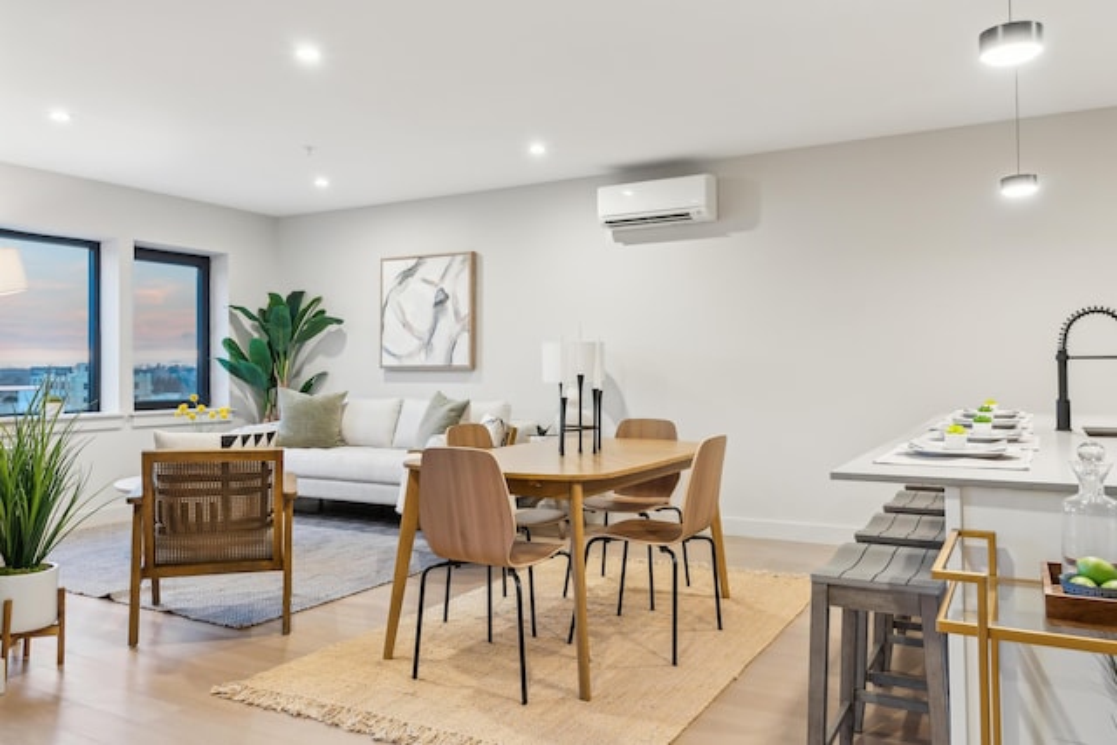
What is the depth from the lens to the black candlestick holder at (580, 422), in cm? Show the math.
Edge pixels: (580, 373), (580, 453)
Actual size across the view: about 35.9 cm
Size in pixels = 453 - 373 = 80 px
Focal length: about 800 px
Depth = focal length * actual size / size in pixels = 800 * 35.9 / 80 = 359.0 cm
